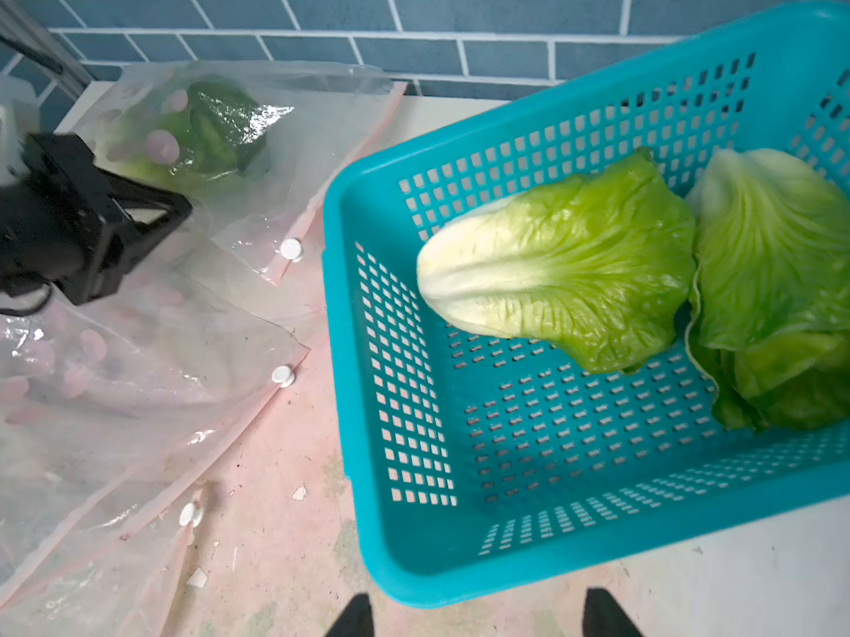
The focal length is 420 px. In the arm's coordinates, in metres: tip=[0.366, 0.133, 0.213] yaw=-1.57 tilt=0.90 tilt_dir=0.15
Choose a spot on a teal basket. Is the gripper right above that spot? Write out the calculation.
Teal basket: at (527, 469)
Where the gripper would land: (511, 591)
Error right in the image ≈ 0.004 m
Error up in the image ≈ 0.069 m
Image right, in the arm's axes = (cos(yaw), sin(yaw)) = (cos(-1.57), sin(-1.57)) = (0.001, -1.000)
Image up, in the arm's axes = (-sin(yaw), cos(yaw)) = (1.000, 0.001)
Move = error right × image right + error up × image up = 0.004 × (0.001, -1.000) + 0.069 × (1.000, 0.001) = (0.069, -0.004) m
New position = tip + move = (0.366, 0.133) + (0.069, -0.004) = (0.435, 0.129) m
Distance to move = √(0.069² + (-0.004)²) = 0.069 m
Lined up (within 0.02 m)? 0.069 ≥ 0.02, so no
